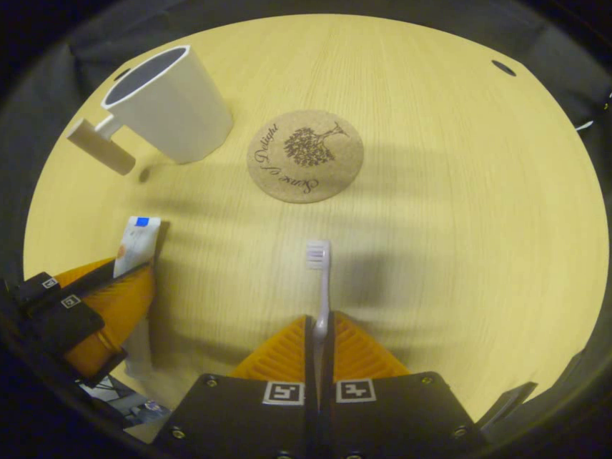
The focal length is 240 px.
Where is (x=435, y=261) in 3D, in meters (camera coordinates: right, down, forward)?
(0.092, 0.024, 0.149)

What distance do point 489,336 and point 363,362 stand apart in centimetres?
12.6

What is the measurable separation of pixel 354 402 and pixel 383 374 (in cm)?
2.8

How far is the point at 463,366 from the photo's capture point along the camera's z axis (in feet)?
0.410

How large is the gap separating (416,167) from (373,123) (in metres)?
0.062

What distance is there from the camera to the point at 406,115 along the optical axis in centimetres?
18.1

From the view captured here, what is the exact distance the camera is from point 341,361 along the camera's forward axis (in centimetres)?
9.3

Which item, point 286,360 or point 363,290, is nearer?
point 286,360

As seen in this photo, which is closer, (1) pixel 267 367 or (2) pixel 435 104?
(1) pixel 267 367

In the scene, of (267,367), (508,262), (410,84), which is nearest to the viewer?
(267,367)

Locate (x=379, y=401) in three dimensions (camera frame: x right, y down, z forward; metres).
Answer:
(0.026, 0.068, 0.058)

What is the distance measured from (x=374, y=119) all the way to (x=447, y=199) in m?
0.103

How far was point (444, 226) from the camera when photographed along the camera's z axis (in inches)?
5.99

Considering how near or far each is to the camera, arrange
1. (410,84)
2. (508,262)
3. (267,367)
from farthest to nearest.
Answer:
(410,84) > (508,262) > (267,367)

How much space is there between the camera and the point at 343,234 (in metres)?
0.167

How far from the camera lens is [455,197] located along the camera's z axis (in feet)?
0.502

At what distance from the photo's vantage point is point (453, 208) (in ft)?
0.500

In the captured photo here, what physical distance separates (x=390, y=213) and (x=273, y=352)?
0.130 metres

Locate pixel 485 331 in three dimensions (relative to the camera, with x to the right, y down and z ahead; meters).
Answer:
(0.141, 0.087, 0.127)

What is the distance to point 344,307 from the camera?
15.5cm

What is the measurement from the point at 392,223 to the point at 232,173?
0.140 m

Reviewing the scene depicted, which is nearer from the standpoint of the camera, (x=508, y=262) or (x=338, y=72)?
(x=508, y=262)

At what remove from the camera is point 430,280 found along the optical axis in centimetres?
14.7
